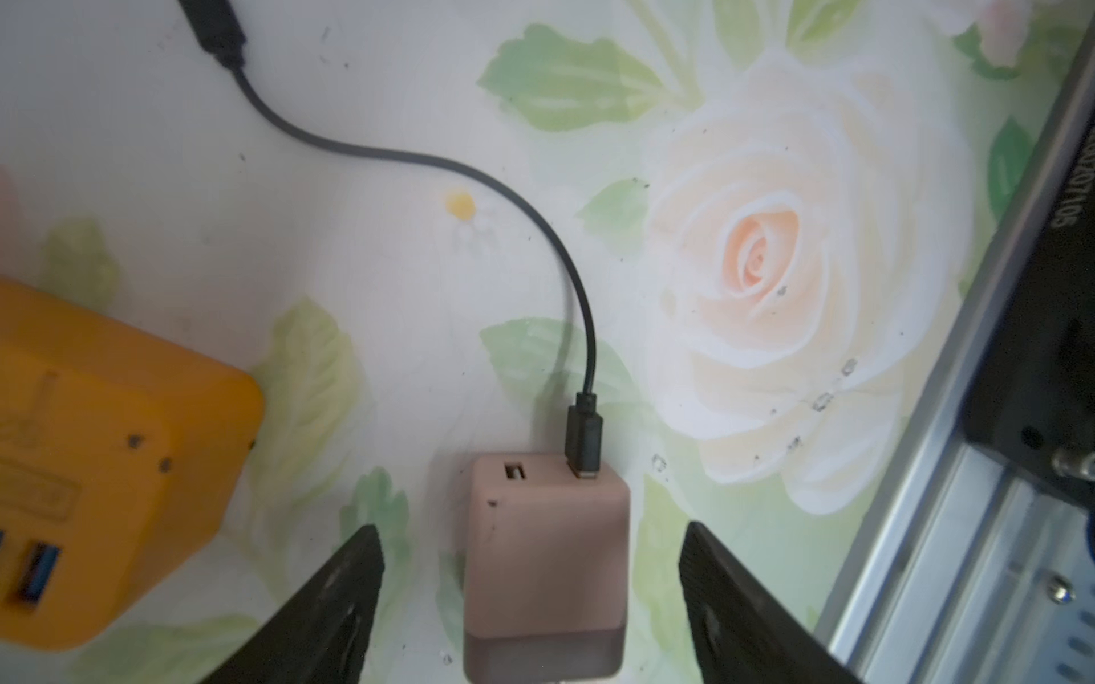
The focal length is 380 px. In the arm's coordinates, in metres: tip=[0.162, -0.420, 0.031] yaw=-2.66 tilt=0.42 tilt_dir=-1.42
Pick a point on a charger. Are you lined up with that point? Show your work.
Charger: pixel (546, 591)
Going straight down, the gripper lands at: (536, 548)
Offset right in the picture: about 0.002 m
Offset up in the picture: about -0.005 m
Picture right, in the arm's axes = (cos(yaw), sin(yaw)) = (cos(-2.66), sin(-2.66)) = (-0.886, -0.463)
Picture up, in the arm's axes = (-sin(yaw), cos(yaw)) = (0.463, -0.886)
Move = offset right * picture right + offset up * picture up = 0.002 * (-0.886, -0.463) + (-0.005) * (0.463, -0.886) = (-0.004, 0.004) m
Target = tip + move = (0.162, -0.420) + (-0.004, 0.004) = (0.158, -0.416) m
Distance to move = sqrt((-0.004)^2 + 0.004^2) = 0.006 m
Lined up (within 0.02 m)? 0.006 < 0.02, so yes
